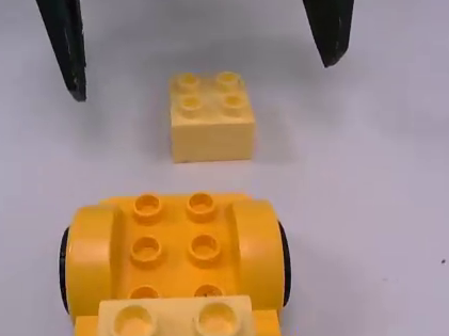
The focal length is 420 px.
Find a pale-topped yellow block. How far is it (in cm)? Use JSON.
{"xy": [211, 114], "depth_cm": 16.2}
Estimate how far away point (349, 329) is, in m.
0.125
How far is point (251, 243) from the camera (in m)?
0.108
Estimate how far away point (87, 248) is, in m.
0.108
